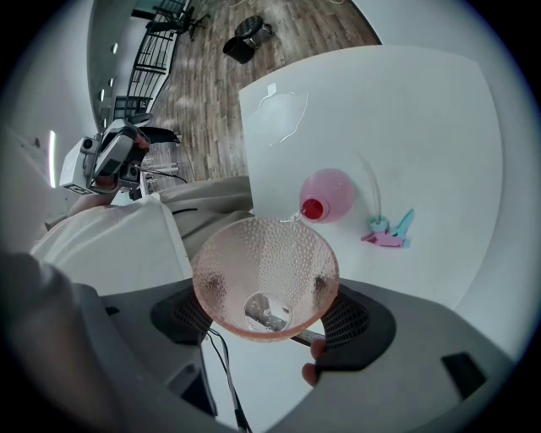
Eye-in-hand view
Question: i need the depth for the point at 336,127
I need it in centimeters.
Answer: ~19.8 centimeters

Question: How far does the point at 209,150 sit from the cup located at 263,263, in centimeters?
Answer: ~191.8 centimeters

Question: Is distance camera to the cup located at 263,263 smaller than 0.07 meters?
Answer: nope

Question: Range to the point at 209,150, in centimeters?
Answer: ~157.5 centimeters

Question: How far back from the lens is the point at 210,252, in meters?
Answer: ~0.080 meters

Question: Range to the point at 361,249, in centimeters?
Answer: ~23.3 centimeters

